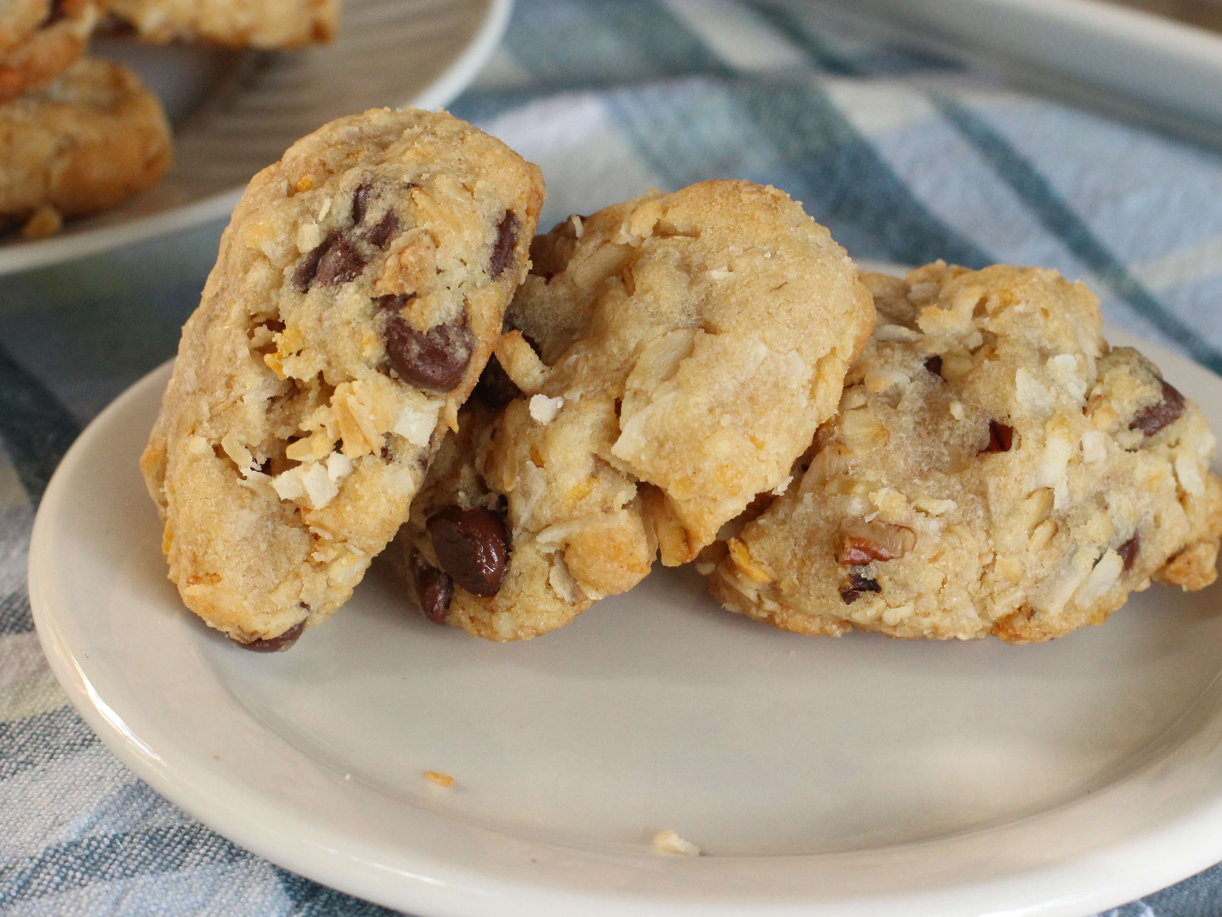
What's the straight distance from the cookie on plate at pixel (x=333, y=360) over to the stack of cookies at pixel (x=651, y=414), in millimeters? -> 35 millimetres
Which object is bigger overall: the stack of cookies at pixel (x=651, y=414) or the cookie on plate at pixel (x=333, y=360)? -> the stack of cookies
What's the distance from my viewpoint to the stack of cookies at pixel (x=651, y=414), in millimeters? -> 258 millimetres
What distance separates the cookie on plate at pixel (x=333, y=360) from the camera, in millimeters? -> 256 millimetres
